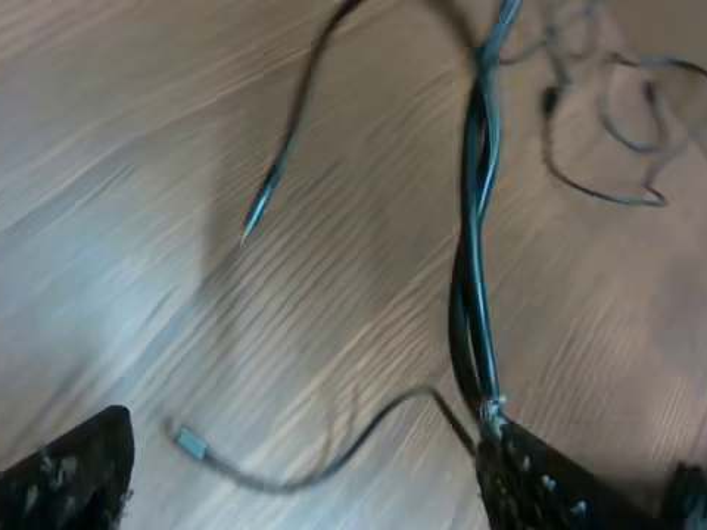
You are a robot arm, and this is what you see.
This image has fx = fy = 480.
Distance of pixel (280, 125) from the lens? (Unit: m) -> 0.39 metres
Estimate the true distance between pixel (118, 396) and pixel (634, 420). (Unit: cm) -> 51 centimetres
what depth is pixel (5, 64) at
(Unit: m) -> 0.30 metres
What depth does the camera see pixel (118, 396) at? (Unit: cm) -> 30 centimetres
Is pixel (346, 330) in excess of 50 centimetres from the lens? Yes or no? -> No
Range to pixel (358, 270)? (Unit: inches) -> 16 inches
